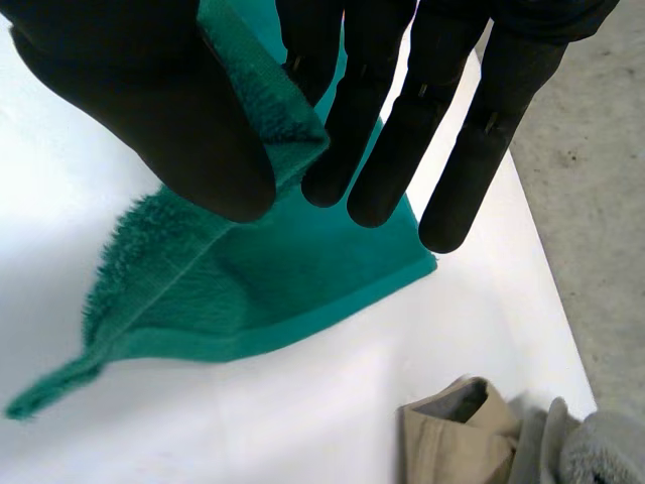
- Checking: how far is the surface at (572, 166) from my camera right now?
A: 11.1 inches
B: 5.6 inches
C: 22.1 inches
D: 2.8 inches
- C: 22.1 inches
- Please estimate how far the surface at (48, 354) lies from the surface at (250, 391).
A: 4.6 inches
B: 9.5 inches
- A: 4.6 inches
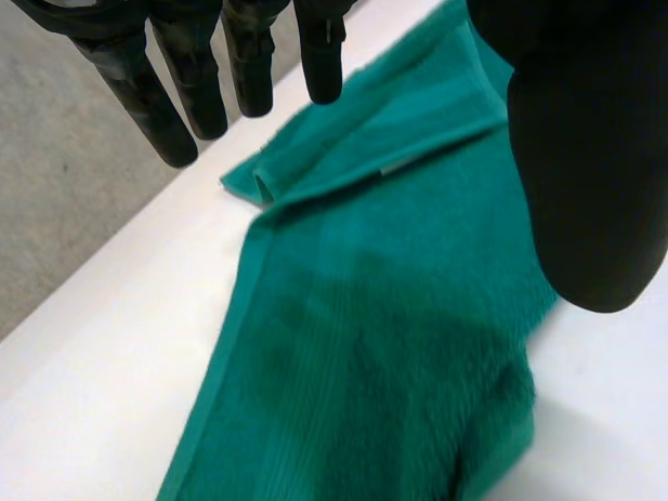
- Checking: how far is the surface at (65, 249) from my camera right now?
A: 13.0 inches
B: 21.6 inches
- B: 21.6 inches
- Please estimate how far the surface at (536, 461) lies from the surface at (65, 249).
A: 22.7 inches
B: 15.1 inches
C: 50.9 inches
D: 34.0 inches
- A: 22.7 inches
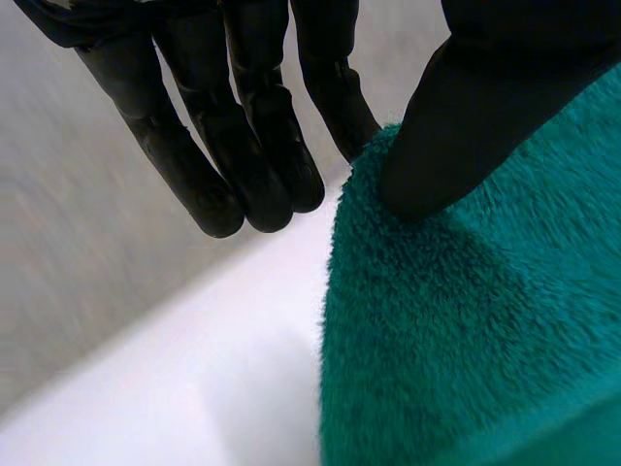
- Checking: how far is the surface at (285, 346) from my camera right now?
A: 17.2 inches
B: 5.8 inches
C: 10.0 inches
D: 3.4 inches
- A: 17.2 inches
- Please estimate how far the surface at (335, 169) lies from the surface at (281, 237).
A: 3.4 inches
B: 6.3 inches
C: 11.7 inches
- B: 6.3 inches
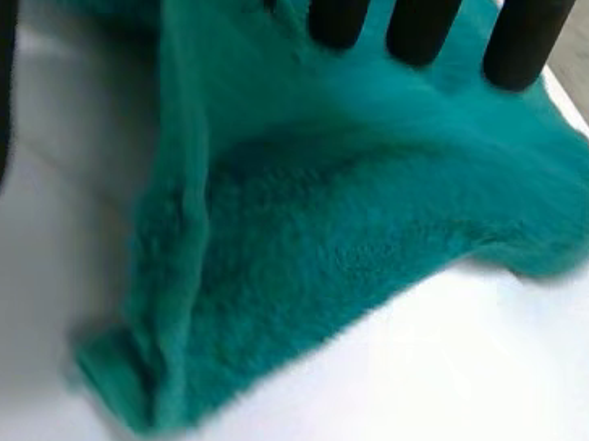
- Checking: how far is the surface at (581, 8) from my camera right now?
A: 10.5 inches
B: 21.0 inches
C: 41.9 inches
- B: 21.0 inches
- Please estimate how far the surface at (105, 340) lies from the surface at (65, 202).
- 1.1 inches.
